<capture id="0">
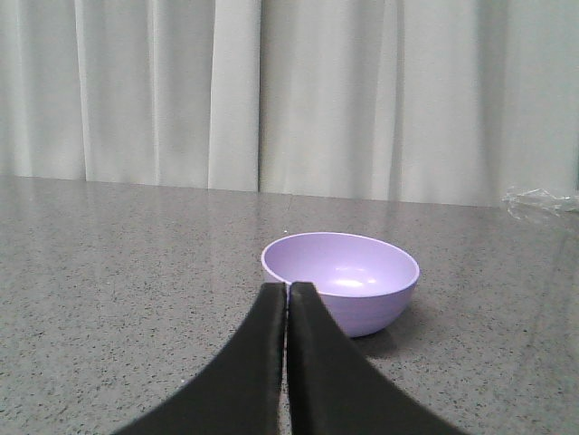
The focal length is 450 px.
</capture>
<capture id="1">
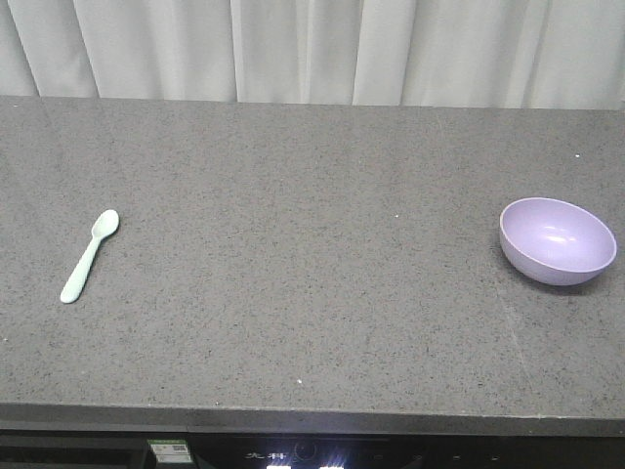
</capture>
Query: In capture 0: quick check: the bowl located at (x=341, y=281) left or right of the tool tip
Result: right
